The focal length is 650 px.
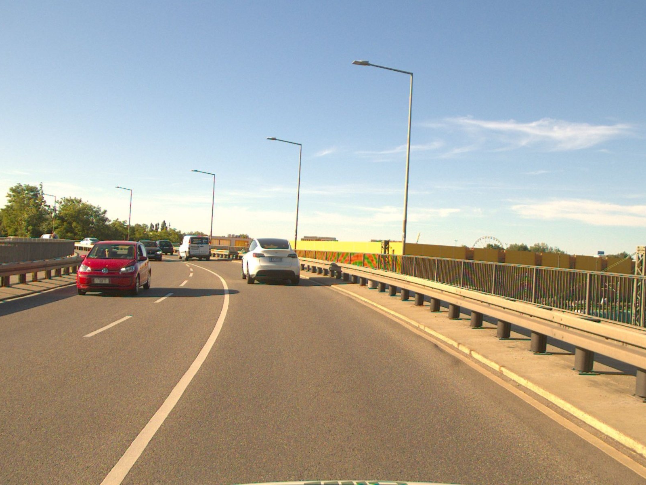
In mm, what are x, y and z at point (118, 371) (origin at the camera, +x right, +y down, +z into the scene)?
(-2365, 1417, 7527)

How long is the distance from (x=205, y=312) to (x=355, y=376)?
22.6 ft

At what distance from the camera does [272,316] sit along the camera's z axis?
13.0m

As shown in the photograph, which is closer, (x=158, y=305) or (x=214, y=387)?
(x=214, y=387)

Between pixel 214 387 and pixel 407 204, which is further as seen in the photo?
pixel 407 204

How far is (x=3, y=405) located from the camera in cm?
586

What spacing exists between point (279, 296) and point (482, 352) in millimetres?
9361

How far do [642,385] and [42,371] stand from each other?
6454 mm

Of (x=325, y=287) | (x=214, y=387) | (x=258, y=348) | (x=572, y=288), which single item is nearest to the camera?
(x=214, y=387)

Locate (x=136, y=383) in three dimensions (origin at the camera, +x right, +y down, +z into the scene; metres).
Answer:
(-1.96, 1.41, 6.86)

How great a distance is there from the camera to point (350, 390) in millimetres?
6797

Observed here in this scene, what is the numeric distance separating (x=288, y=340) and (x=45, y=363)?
351 centimetres

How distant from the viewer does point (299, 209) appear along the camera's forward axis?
48.4 meters

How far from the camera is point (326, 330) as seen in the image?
11270 millimetres

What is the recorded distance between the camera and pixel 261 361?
825cm

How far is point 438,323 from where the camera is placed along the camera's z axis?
11.8m

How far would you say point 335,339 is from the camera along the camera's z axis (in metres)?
10.1

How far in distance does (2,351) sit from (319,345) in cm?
427

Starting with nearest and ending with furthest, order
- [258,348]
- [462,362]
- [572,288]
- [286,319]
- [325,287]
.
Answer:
1. [462,362]
2. [258,348]
3. [286,319]
4. [572,288]
5. [325,287]

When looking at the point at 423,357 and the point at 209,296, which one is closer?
the point at 423,357

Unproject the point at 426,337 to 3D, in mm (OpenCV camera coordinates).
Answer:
(1647, 1433, 10338)

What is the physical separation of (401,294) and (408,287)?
34.5 inches

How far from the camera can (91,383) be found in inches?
267
